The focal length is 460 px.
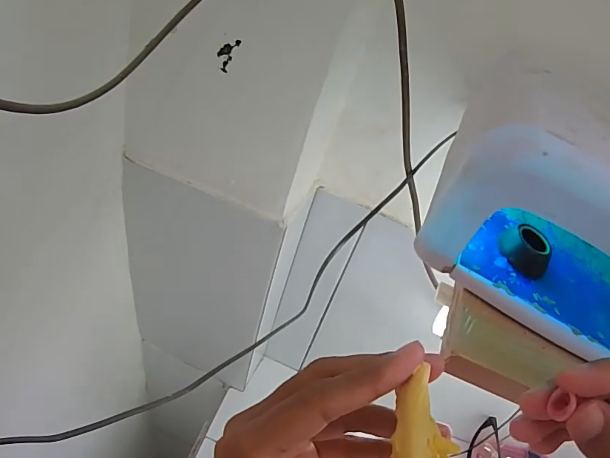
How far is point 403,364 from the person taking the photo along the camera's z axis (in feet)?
0.528

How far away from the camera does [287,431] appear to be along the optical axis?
16.0cm

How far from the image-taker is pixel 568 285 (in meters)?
0.250

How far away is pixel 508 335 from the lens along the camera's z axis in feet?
0.730

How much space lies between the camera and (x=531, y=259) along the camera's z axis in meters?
0.244

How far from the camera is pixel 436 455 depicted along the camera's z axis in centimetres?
15.0

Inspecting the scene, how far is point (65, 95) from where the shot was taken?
1.341 ft

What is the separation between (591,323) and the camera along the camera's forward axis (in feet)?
0.753

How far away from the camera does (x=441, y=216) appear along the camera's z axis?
0.225 meters
